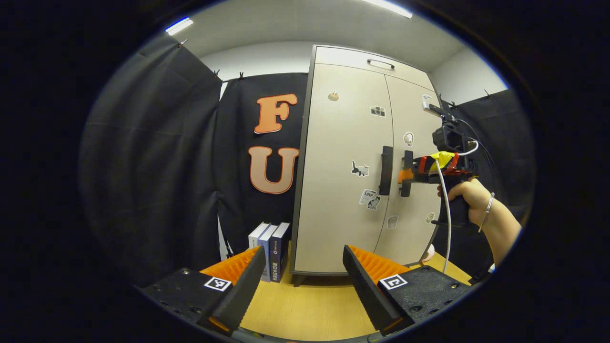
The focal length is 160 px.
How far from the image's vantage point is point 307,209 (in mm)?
410

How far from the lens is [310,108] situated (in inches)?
15.79

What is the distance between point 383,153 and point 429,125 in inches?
10.28

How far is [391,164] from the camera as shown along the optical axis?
1.165 feet

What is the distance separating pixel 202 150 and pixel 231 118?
31.8cm

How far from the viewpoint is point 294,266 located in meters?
0.423

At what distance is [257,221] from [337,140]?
0.818m

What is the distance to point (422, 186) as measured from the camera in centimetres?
37.3

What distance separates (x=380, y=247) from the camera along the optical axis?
39.4 centimetres

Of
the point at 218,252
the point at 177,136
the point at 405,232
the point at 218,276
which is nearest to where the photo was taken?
the point at 218,276

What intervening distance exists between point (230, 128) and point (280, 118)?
0.353 metres

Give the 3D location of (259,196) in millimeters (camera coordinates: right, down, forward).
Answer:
(-278, 159, 922)

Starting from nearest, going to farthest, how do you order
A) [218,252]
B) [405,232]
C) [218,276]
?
1. [218,276]
2. [405,232]
3. [218,252]

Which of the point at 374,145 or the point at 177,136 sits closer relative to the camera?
the point at 374,145

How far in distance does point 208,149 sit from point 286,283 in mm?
954

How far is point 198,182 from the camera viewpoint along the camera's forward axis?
771 mm

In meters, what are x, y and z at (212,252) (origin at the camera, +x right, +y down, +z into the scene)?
(-0.653, 0.637, 0.809)

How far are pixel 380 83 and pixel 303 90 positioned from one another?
0.598 meters

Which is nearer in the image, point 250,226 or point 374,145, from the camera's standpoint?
point 374,145

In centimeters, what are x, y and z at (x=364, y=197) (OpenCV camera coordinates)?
(17.0, 7.3, 39.6)

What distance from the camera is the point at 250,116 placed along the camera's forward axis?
2.948 feet

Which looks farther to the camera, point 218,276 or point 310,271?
point 310,271

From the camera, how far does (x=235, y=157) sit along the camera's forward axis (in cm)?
92.9
